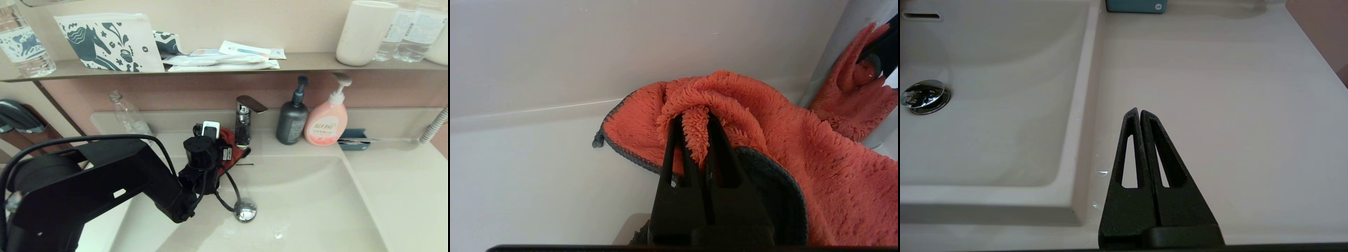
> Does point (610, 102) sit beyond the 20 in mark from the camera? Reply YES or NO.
NO
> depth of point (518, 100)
Maybe 8.7 in.
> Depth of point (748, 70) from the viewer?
Depth: 8.1 in.
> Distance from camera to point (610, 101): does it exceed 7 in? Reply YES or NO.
YES
